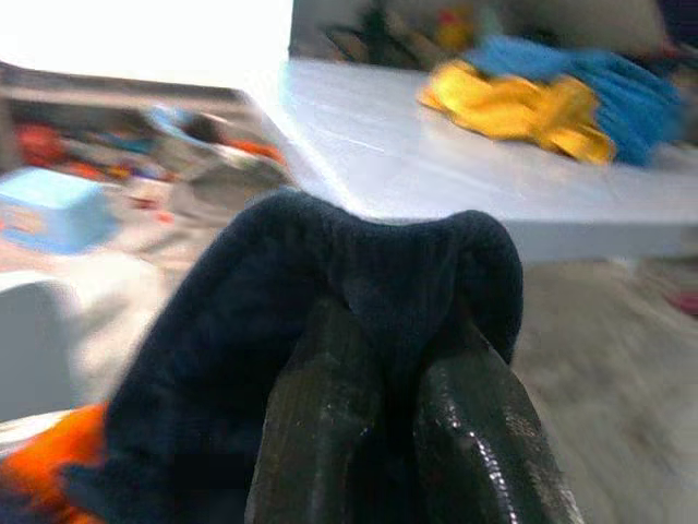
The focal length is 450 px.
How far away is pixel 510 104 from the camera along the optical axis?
2.099ft

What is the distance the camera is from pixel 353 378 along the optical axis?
0.207 ft

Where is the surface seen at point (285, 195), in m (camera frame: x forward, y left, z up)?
(0.082, 0.012, 0.012)

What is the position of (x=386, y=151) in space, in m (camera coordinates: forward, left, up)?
(0.560, -0.044, 0.141)

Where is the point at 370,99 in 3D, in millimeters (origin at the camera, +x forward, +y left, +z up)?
(803, -33, 297)

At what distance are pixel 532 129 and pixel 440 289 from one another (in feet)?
2.100

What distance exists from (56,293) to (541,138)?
63.0cm

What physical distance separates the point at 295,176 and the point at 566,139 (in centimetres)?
38.6

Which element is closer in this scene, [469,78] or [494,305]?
[494,305]

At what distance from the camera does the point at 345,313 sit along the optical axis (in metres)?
0.073

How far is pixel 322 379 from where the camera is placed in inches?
2.45

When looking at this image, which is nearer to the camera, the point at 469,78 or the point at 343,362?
the point at 343,362

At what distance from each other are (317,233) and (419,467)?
41 millimetres

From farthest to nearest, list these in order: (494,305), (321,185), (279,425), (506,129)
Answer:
(506,129), (321,185), (494,305), (279,425)

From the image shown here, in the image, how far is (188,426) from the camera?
9.9 centimetres

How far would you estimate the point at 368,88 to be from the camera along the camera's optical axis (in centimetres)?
87.7

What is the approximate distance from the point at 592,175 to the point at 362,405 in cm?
64.9

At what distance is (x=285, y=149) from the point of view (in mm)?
567

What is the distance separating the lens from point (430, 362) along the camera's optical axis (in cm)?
6.6

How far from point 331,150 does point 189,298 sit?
0.454 m

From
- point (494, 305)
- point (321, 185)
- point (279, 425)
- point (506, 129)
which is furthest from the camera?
point (506, 129)

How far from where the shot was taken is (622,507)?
3.192ft

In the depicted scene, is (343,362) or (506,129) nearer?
(343,362)
